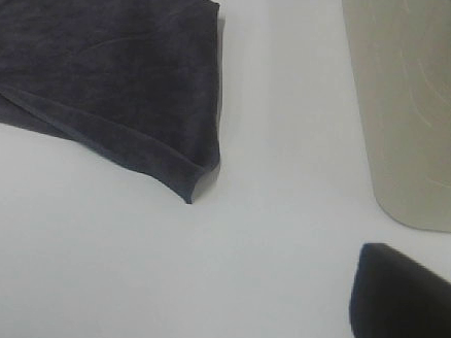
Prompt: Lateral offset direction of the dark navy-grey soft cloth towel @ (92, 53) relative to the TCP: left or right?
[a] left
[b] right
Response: a

